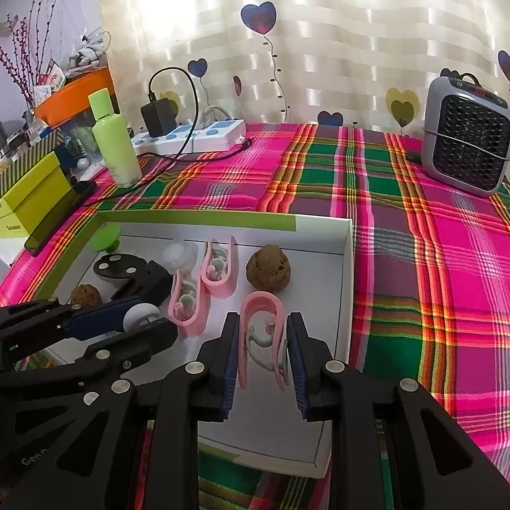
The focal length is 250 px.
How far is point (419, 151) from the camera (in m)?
0.28
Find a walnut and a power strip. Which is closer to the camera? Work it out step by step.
Walnut: at (268, 270), depth ≈ 14.9 cm
Power strip: at (221, 135), depth ≈ 31.6 cm
Comparison: 14.9 < 31.6
Closer: walnut
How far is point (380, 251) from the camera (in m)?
0.18
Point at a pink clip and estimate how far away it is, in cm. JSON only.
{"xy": [259, 301], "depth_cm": 12.2}
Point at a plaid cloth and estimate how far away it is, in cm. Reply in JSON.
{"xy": [459, 303], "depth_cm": 13.4}
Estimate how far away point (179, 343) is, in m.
0.15
